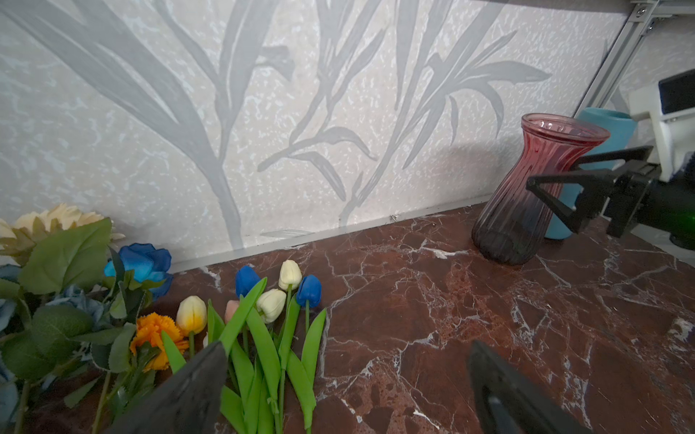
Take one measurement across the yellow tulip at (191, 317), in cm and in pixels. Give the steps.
Real span ~ 4.1 cm
Opposite edges: (191, 296), (191, 331)
Apparent span = 331 - 296 = 35 px
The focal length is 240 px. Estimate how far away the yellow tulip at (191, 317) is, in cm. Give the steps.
Depth = focal length * real span / apparent span = 240 * 4.1 / 35 = 28.1 cm
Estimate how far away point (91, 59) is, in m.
0.259
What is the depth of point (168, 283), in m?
0.324
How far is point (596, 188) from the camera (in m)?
0.251
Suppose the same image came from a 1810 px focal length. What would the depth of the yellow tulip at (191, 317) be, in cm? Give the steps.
Depth = focal length * real span / apparent span = 1810 * 4.1 / 35 = 212.0 cm
